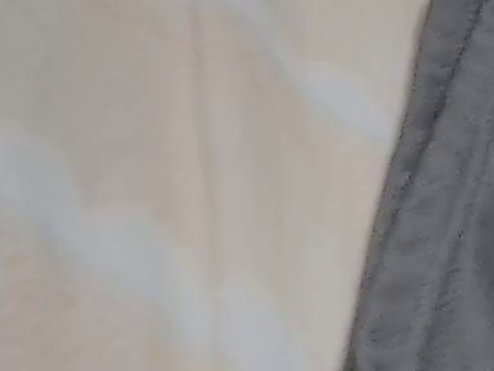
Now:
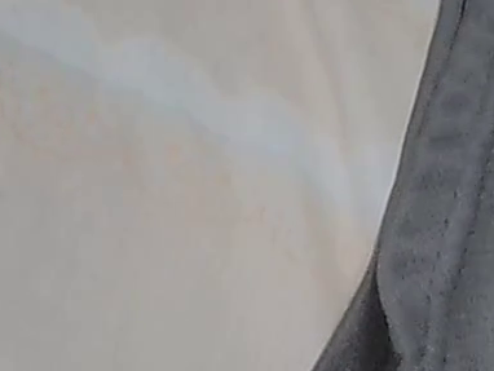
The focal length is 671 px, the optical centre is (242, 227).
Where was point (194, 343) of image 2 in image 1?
out of view
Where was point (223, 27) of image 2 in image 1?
[101, 122]
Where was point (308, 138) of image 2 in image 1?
[167, 265]
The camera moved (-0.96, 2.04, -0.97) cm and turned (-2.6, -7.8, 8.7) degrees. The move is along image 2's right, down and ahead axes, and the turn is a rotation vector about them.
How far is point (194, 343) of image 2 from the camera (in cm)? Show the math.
Match in image 1: out of view, so can't triangulate
Depth by eye ~ 11.4 cm
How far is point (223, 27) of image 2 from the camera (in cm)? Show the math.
Match in image 1: (101, 122)
Lens distortion: small
With the camera's turn undone = (101, 122) rotated by (2.6, 7.8, -8.7) degrees = (177, 109)
Shift in y = 109 - 27 = 82 px
Pixels from centre = 109 - 227 = -118 px
Depth = (focal length * move down - pixels from centre * move ahead) / shift = (671 * 2.04 - (-118) * (-0.97)) / 82 = (1368.84 - 114.46) / 82 = 1254.38 / 82 = 15.3 cm
